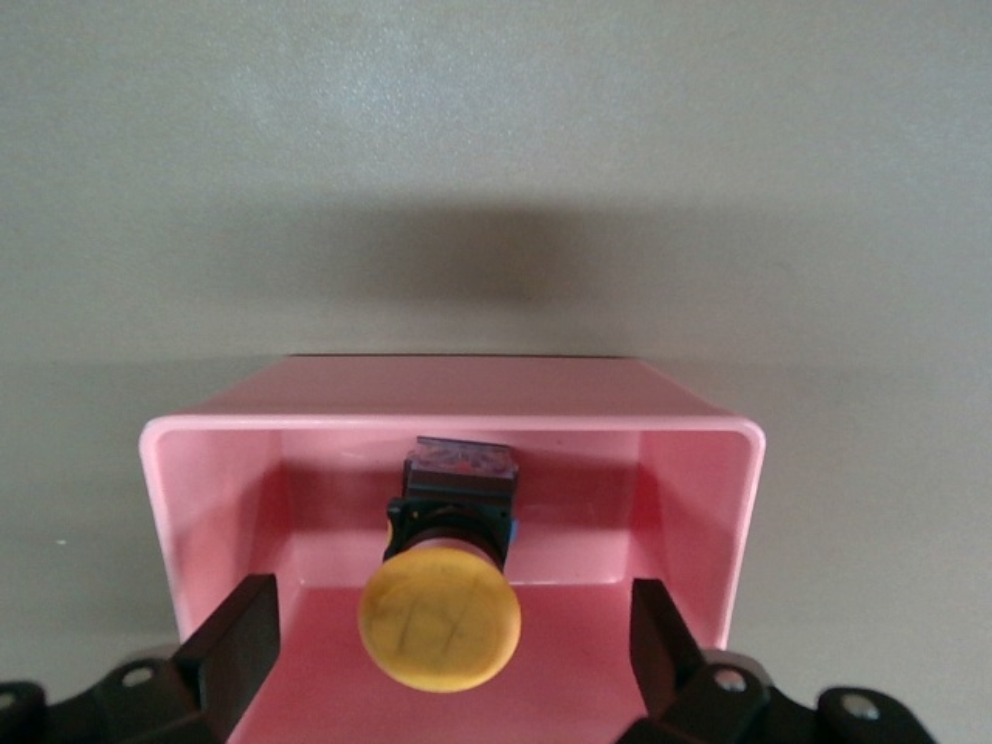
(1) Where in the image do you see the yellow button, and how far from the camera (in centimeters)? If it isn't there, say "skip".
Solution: (440, 617), 14.0 cm
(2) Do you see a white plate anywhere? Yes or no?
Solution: No
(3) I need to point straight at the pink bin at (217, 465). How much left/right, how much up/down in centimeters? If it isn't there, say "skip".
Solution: left: 6.6, up: 3.5
